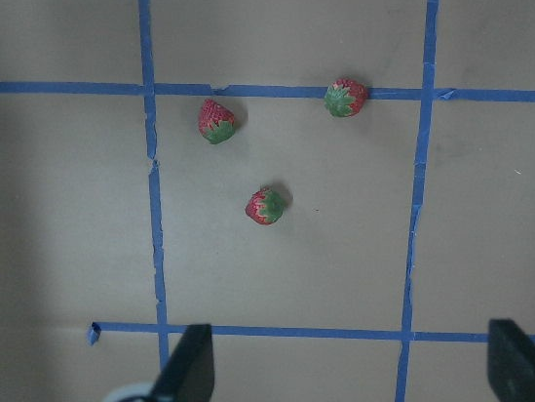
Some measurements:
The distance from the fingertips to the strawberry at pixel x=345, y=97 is nine inches.
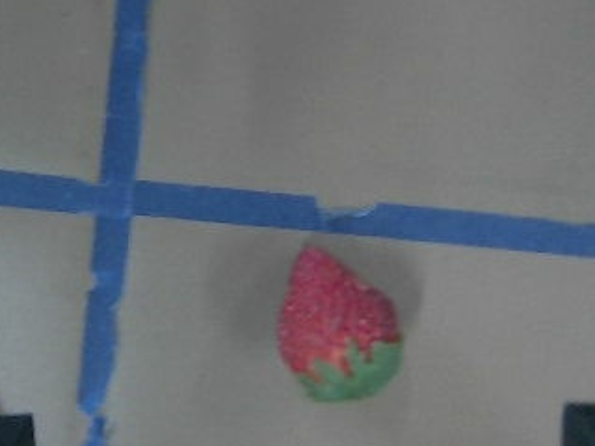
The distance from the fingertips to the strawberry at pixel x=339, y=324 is two inches.
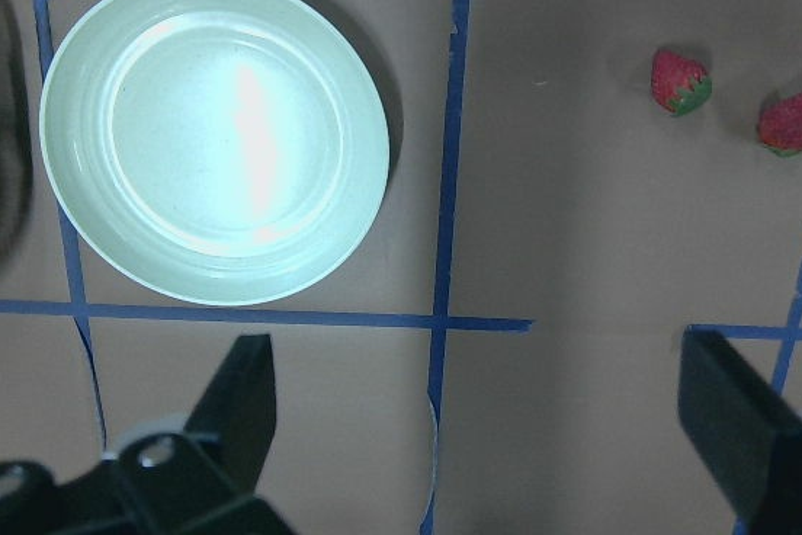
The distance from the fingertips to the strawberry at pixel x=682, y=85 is eleven inches.
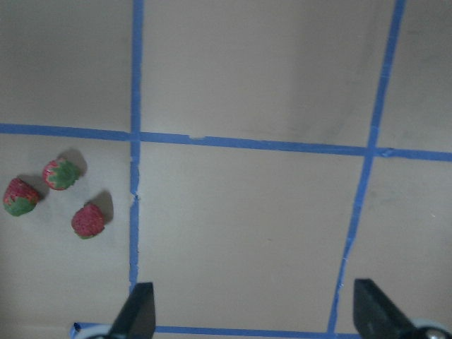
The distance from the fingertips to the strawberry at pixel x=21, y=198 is ten inches.
